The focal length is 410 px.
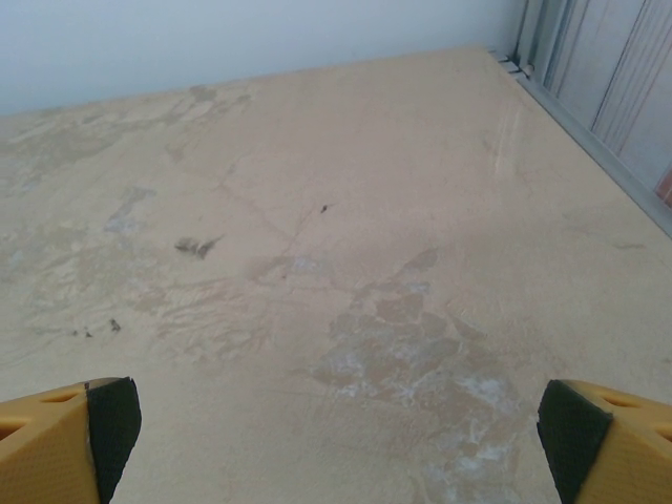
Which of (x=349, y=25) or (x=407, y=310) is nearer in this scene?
(x=407, y=310)

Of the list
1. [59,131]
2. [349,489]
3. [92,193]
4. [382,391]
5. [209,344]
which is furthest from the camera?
[59,131]

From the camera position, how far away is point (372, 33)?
1.727 feet

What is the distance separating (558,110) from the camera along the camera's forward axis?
0.415m

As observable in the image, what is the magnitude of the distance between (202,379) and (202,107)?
0.320 metres

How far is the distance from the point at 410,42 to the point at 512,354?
45.8 centimetres

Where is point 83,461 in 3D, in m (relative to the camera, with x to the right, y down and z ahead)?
(-0.047, 0.040, 0.077)

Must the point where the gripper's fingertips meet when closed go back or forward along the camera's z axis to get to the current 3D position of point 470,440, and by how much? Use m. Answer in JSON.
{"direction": "forward", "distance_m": 0.103}

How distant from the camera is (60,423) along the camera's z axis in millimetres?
71

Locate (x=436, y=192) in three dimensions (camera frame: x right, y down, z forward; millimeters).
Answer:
(79, -44, 319)

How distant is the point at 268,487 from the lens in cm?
19.0

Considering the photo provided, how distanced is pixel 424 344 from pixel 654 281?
14.7 centimetres

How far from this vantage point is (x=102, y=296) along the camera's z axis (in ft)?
0.911

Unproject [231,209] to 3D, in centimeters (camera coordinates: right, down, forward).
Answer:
(-8.0, -3.2, 32.6)

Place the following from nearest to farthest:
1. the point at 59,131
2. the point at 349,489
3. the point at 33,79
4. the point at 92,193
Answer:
the point at 349,489 → the point at 92,193 → the point at 59,131 → the point at 33,79

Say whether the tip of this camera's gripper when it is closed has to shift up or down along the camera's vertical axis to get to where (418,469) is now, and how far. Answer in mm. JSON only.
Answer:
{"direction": "down", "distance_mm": 68}

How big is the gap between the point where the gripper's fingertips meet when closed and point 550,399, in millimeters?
47

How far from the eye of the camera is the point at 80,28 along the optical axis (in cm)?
48.2

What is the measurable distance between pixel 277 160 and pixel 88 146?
0.667 ft

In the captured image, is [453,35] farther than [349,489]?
Yes

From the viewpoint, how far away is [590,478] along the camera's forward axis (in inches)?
3.01

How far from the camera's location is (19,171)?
0.392m

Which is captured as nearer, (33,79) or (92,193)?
(92,193)

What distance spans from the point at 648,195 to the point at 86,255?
45.6 cm

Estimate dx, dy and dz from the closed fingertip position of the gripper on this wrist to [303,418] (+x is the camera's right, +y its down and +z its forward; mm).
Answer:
(-16, 52, 117)

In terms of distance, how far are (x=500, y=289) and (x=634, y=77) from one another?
267 mm

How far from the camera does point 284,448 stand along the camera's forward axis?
0.201 m
